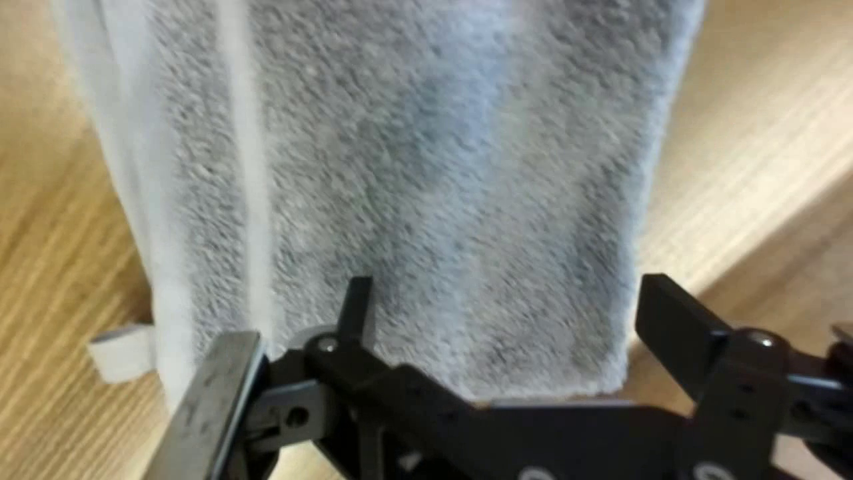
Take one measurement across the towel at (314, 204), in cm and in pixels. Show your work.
True span: about 19.1 cm
Endpoints: (122, 204), (646, 204)
Span in pixels = 646 - 122 = 524 px
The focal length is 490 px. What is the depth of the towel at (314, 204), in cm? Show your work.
Depth = focal length * true span / span in pixels = 490 * 19.1 / 524 = 17.9 cm
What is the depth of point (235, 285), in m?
0.19
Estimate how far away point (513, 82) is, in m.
0.17
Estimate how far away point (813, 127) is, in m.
0.18
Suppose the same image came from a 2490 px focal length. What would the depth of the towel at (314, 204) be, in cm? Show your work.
Depth = focal length * true span / span in pixels = 2490 * 19.1 / 524 = 90.8 cm
